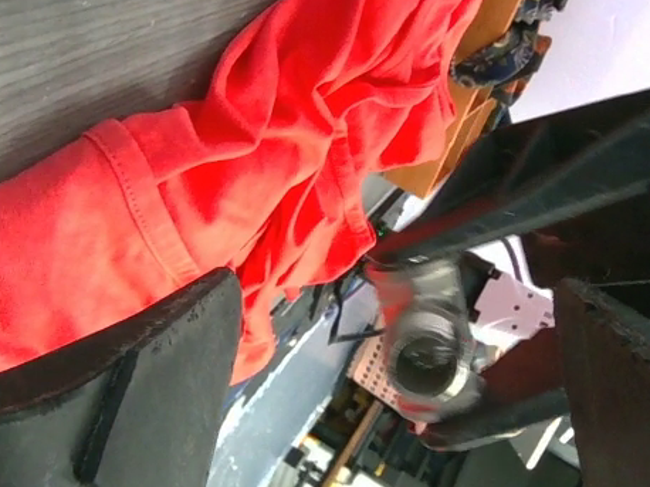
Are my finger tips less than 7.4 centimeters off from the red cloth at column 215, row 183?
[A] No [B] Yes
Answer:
A
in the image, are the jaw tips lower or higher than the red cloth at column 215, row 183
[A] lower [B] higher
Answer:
A
